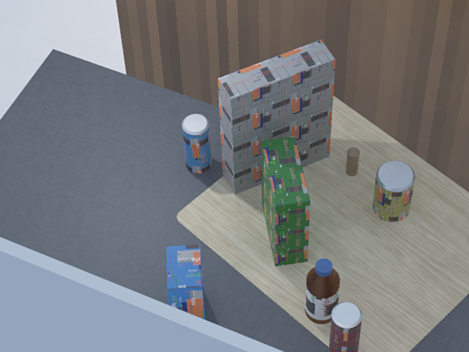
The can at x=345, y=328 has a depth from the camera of 2.1 meters.
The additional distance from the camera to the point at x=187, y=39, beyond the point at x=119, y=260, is 0.6 meters.
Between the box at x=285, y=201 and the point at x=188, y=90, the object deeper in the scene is the point at x=188, y=90.
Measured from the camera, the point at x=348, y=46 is 2.7 meters away.
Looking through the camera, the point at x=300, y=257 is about 2.3 meters away.
